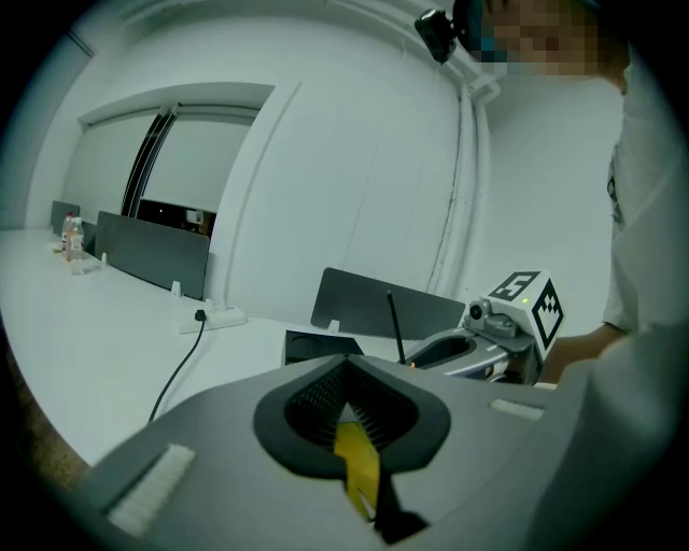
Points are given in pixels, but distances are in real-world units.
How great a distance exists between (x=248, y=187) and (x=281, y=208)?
0.531 ft

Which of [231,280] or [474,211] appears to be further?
[474,211]

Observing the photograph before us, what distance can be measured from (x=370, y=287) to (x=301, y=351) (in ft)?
1.195

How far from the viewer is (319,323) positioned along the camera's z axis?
613 mm

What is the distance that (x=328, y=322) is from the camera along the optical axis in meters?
0.621

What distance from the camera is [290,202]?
61.7 centimetres

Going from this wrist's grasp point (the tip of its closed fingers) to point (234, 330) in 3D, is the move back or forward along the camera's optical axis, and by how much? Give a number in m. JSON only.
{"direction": "forward", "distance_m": 0.324}

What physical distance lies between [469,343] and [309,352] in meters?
0.319

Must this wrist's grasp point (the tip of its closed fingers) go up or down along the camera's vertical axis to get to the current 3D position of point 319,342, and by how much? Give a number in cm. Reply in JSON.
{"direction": "down", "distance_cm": 12.6}

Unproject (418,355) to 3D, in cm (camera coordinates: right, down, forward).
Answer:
(8.2, 9.1, 16.2)

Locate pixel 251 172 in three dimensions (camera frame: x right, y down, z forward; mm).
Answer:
(-375, -409, 536)

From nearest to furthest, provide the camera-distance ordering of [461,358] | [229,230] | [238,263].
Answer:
[461,358] < [229,230] < [238,263]

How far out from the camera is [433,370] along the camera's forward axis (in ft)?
0.393

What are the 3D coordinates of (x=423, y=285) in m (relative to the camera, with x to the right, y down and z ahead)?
(0.429, 0.061, 0.834)

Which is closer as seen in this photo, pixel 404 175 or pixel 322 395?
pixel 322 395

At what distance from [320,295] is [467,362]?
0.517 m

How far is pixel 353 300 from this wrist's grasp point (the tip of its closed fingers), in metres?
0.515

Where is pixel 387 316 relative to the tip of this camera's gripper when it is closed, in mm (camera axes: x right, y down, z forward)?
(172, 128, 561)

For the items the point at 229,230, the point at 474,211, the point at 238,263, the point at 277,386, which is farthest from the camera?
the point at 474,211

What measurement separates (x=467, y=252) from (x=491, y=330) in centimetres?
92.9

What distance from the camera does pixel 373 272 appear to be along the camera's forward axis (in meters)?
0.751

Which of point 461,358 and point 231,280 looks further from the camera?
point 231,280

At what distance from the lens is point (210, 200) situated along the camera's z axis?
2.150ft

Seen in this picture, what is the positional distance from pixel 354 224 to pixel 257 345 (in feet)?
1.934

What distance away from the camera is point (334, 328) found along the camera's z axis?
2.055 feet

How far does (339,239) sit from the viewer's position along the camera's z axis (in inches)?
27.18

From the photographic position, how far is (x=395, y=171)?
0.699 m
